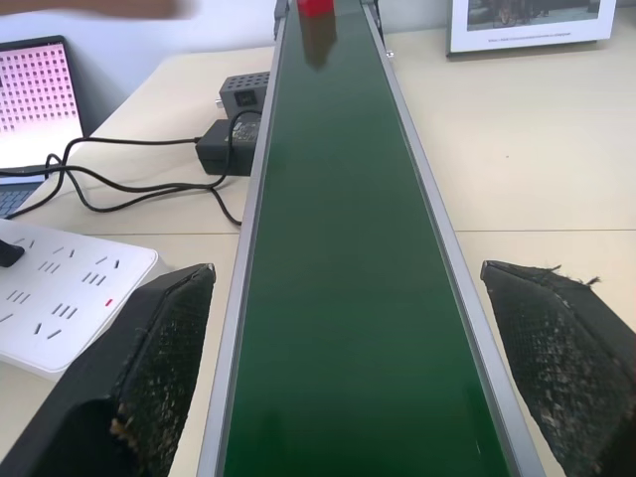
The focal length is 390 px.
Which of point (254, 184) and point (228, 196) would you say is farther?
point (228, 196)

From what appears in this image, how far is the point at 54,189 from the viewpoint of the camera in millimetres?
418

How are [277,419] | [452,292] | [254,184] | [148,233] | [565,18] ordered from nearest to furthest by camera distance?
[277,419]
[452,292]
[254,184]
[148,233]
[565,18]

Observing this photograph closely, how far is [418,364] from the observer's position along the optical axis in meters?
0.13

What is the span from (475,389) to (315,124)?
0.644 ft

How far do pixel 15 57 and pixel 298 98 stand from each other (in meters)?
0.78

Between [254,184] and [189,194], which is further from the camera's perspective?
[189,194]

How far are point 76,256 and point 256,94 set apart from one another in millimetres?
248

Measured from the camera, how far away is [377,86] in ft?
0.94

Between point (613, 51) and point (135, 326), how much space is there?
0.55m

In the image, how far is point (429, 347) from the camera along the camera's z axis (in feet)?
0.45

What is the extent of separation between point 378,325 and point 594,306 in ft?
0.28

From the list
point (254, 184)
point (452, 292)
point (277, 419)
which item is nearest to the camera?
point (277, 419)

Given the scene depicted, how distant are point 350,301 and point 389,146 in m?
0.11

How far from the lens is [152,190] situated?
38.0 cm

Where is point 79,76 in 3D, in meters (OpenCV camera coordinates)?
(-0.475, -0.327, 0.771)

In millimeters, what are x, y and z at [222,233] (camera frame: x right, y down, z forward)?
(-78, -6, 320)

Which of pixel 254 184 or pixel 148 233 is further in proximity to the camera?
pixel 148 233

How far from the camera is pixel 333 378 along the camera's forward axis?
0.13 meters

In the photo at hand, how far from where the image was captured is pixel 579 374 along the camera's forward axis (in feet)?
0.21

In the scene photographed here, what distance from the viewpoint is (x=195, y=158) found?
1.350 ft

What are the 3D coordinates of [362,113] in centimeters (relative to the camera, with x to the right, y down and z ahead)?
(2.9, -8.5, 26.3)

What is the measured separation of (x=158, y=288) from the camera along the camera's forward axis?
0.256 ft
